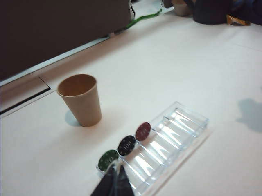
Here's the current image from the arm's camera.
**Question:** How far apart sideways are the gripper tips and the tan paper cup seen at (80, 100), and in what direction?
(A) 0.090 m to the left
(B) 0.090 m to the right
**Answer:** A

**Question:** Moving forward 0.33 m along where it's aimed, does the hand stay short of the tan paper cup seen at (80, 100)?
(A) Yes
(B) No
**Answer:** B

